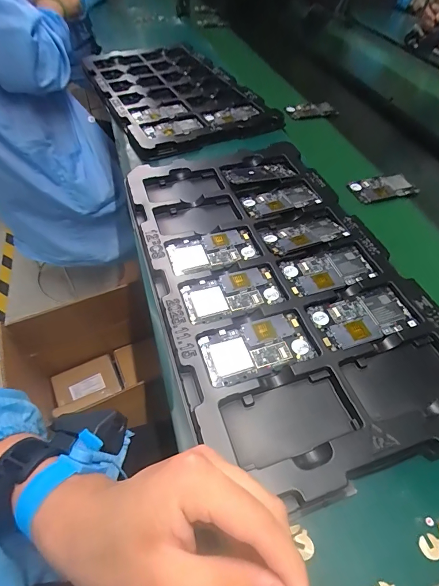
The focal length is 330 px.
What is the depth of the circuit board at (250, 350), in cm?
39.5
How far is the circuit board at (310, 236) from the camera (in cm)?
51.1
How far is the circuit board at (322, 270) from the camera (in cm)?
47.2
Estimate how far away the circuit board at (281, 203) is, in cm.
56.4
